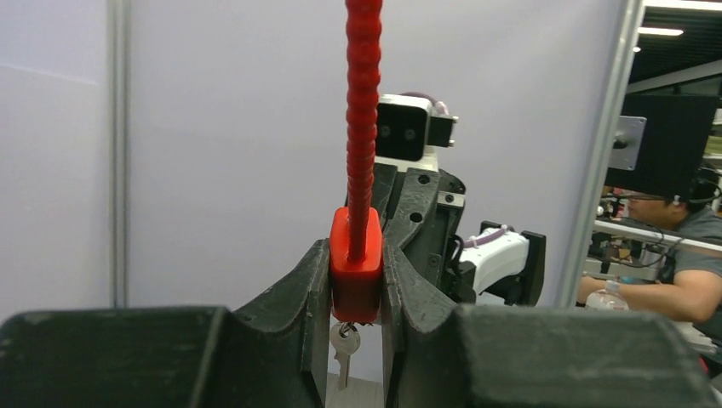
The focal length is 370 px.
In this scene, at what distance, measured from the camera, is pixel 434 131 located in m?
0.267

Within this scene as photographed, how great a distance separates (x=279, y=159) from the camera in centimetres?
79.9

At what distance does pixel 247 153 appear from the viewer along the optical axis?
0.808 m

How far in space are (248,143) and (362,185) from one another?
2.487 ft

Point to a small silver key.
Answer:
(343,344)

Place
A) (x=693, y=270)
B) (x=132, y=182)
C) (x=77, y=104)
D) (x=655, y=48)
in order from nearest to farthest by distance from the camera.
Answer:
1. (x=77, y=104)
2. (x=132, y=182)
3. (x=693, y=270)
4. (x=655, y=48)

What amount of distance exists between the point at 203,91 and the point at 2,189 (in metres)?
0.391

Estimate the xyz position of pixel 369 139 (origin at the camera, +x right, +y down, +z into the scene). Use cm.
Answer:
(0.2, -1.5, 8.6)

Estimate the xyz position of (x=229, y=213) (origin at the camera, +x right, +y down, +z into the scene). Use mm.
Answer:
(-300, 20, 838)

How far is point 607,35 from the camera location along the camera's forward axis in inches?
26.40

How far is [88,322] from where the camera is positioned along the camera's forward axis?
3.4cm

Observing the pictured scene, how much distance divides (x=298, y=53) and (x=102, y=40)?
424 mm

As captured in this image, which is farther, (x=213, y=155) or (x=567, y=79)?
(x=213, y=155)

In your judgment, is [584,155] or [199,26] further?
[199,26]

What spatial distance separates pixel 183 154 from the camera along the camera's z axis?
83.0 centimetres

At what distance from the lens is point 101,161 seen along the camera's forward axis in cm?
81.4

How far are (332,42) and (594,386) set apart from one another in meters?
0.795

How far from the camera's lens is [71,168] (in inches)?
29.34
